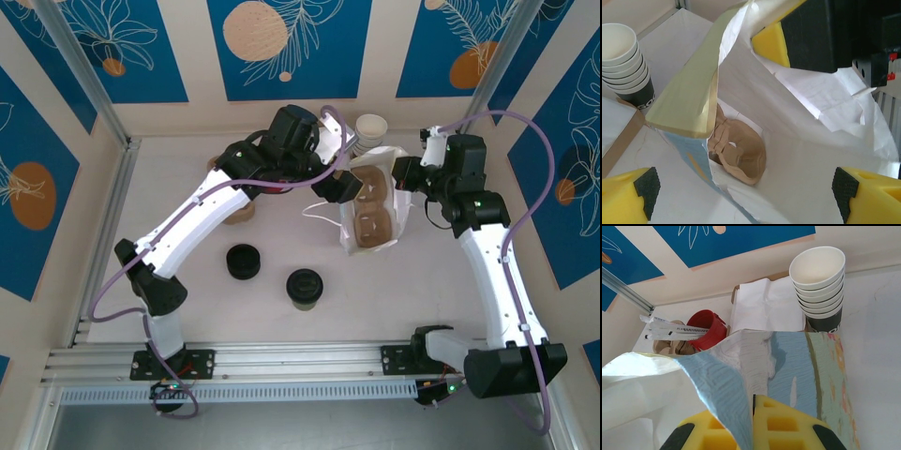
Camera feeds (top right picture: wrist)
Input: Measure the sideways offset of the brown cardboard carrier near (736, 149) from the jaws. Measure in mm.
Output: Left 15 millimeters.
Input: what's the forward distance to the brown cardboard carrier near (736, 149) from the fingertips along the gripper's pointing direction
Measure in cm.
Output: About 27.3 centimeters.
